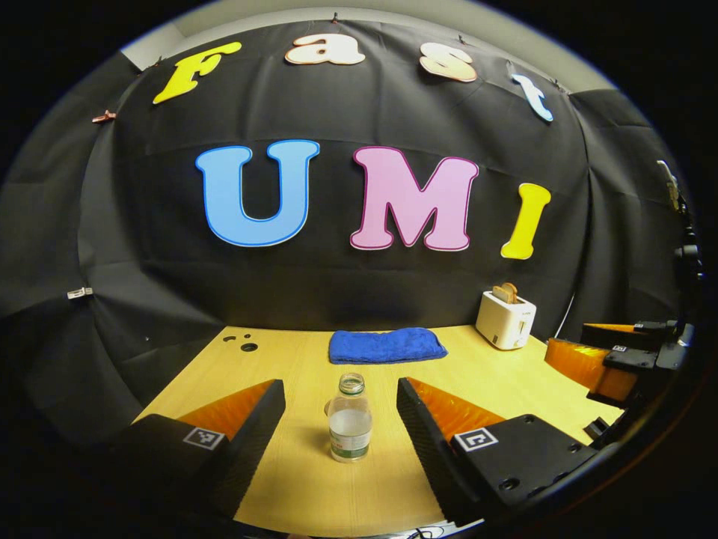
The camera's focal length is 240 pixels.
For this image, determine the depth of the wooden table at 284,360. roughly 588 mm
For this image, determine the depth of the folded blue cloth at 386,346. roughly 648 mm
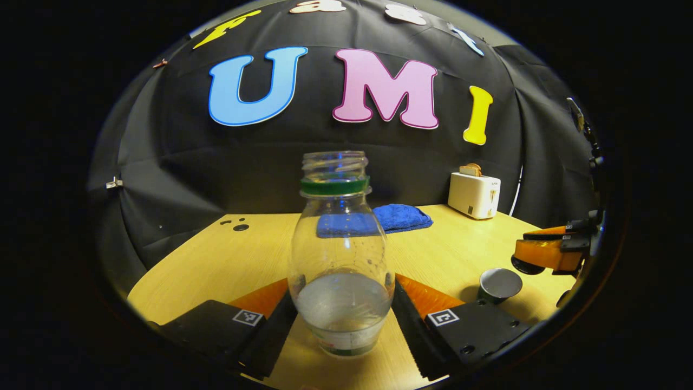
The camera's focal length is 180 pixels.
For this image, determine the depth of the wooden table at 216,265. roughly 265 mm
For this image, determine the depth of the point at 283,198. roughly 537 mm
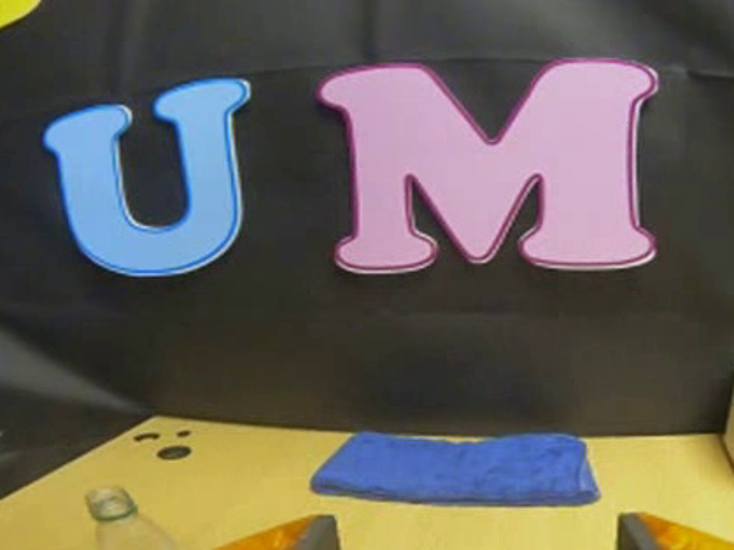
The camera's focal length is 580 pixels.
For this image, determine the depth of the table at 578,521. roughly 532 mm
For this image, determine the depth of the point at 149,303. roughly 807 mm
